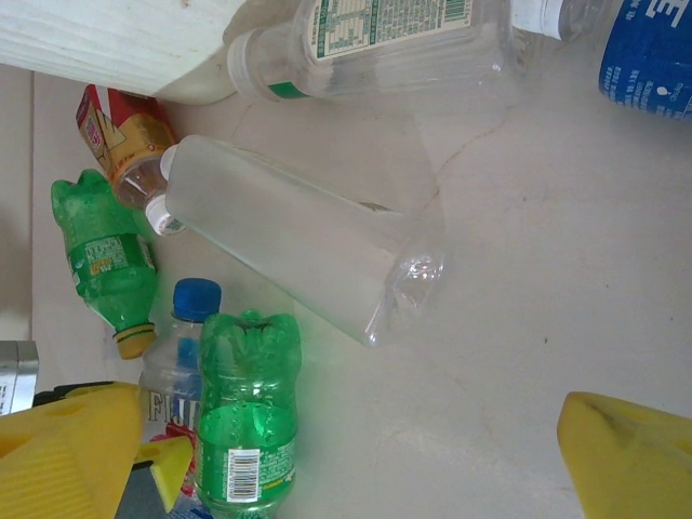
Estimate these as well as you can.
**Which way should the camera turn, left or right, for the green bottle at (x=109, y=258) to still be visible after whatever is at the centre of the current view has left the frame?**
Left.

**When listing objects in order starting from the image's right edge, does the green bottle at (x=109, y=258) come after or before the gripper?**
After.

